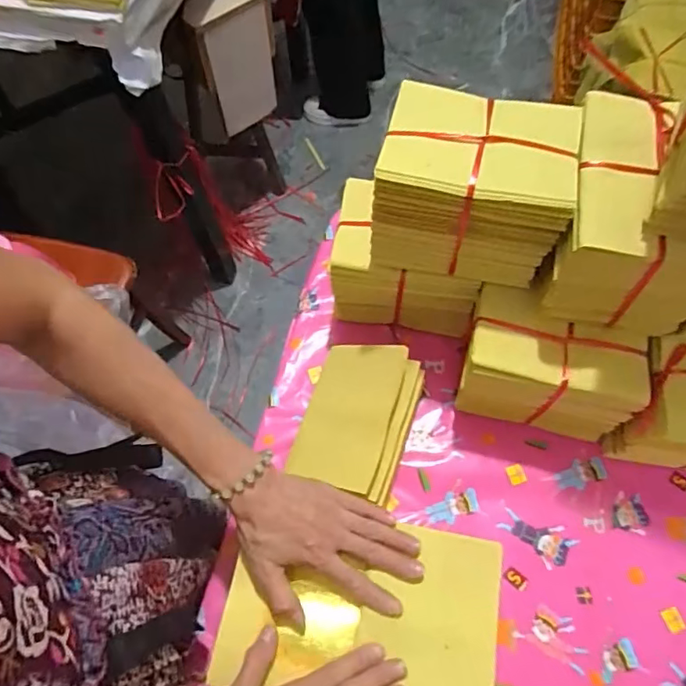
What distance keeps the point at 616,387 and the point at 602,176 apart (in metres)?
0.191

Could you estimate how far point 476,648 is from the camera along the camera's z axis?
0.444 m

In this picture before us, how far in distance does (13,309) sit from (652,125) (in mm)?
506

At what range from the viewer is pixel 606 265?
43.3 cm

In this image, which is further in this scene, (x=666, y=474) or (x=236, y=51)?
(x=236, y=51)

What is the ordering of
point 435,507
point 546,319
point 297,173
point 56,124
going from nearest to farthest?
point 546,319, point 435,507, point 56,124, point 297,173

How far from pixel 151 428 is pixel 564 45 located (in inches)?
76.88

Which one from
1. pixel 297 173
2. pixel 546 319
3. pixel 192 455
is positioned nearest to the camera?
pixel 192 455

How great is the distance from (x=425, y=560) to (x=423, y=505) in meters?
0.115

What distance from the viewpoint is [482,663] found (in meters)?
0.439

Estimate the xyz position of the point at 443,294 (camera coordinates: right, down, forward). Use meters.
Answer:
(0.111, -0.053, 0.581)

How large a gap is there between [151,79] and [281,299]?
2.304 ft

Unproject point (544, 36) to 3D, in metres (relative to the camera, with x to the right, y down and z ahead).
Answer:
(0.739, -1.122, 1.926)

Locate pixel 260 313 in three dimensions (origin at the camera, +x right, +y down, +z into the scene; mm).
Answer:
(-239, -85, 1530)

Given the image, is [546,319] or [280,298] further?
[280,298]

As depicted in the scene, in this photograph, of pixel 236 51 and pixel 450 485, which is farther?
pixel 236 51

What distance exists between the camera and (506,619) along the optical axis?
0.537 m

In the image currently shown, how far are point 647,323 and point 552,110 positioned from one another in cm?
21.4

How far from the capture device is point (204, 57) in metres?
1.244

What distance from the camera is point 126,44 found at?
0.878 m

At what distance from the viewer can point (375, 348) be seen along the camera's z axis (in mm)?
585

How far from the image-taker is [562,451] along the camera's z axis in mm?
601

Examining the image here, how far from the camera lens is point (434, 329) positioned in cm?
64.2
